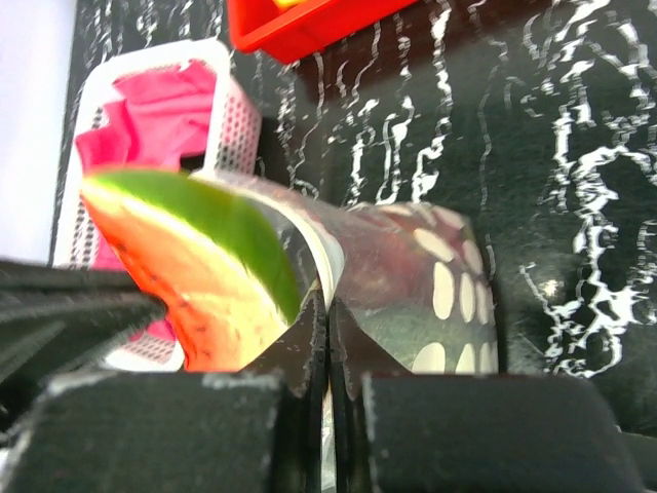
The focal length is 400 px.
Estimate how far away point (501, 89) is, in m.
0.357
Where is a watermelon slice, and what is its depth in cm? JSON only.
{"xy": [195, 245], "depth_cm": 13.8}
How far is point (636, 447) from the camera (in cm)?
28.8
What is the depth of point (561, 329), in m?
0.318
